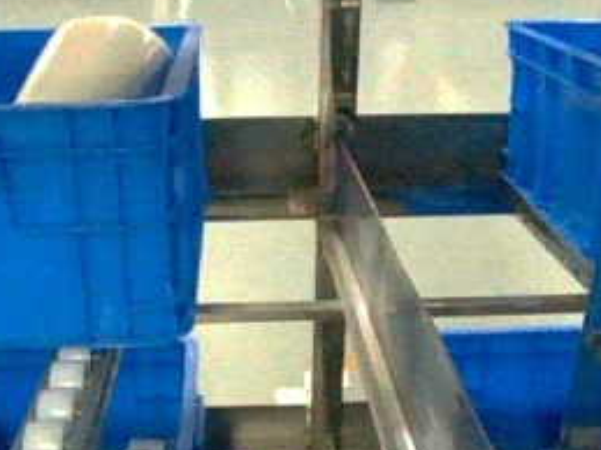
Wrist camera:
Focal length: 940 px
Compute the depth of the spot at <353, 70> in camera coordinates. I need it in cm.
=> ~94.3 cm
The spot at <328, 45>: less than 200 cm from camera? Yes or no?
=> yes
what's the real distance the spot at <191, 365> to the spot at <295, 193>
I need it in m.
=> ~0.249 m
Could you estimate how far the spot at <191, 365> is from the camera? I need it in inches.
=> ~42.7 in
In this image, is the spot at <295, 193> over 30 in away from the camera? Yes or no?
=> yes
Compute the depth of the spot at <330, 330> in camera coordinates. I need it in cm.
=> ~100.5 cm
